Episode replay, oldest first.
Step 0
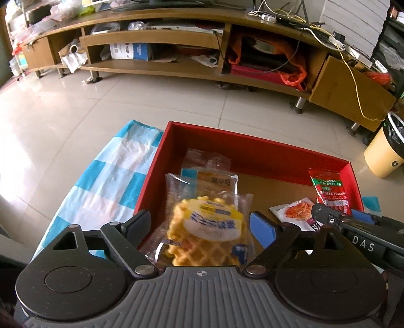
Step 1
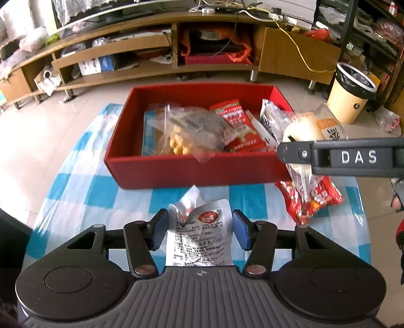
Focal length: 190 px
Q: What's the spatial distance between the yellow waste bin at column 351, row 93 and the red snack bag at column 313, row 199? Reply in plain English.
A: About 81.6 cm, straight-line.
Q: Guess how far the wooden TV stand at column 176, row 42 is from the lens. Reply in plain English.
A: 71.4 cm from the camera.
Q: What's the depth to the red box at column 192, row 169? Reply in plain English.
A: It's 23.5 cm away.
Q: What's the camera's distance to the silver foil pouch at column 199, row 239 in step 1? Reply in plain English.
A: Depth: 13.4 cm.
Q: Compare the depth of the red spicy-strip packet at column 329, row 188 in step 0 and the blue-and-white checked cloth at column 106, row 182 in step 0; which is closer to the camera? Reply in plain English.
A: Going with the red spicy-strip packet.
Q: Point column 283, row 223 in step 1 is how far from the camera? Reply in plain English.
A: The camera is 24.1 cm from point column 283, row 223 in step 1.
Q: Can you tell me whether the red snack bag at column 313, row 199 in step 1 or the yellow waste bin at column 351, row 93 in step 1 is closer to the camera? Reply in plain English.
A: The red snack bag is the nearer one.
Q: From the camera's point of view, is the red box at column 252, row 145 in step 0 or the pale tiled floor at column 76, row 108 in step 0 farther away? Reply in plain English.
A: That's the pale tiled floor.
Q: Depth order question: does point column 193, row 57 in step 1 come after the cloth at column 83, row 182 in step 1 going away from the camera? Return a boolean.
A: True
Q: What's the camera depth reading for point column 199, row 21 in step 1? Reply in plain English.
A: Estimated at 63.5 cm.
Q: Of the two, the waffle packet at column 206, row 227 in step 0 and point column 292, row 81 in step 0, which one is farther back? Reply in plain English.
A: I'd go with point column 292, row 81 in step 0.
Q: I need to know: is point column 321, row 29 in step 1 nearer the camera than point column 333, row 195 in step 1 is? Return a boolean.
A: False
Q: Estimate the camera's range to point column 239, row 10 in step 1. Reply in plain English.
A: The depth is 65.0 cm.
